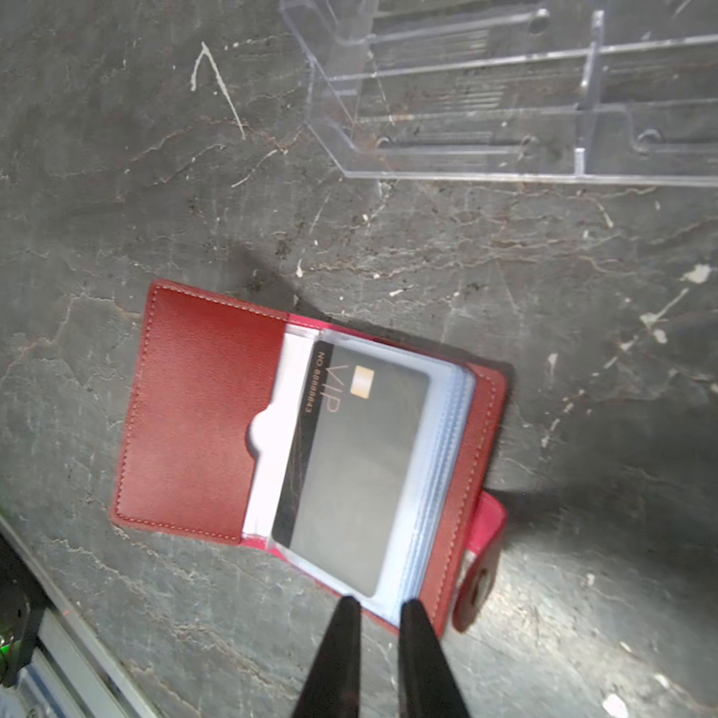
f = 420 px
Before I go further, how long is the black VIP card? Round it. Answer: About 8 centimeters.
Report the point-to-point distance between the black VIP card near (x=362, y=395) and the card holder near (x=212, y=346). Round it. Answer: About 7 centimeters.
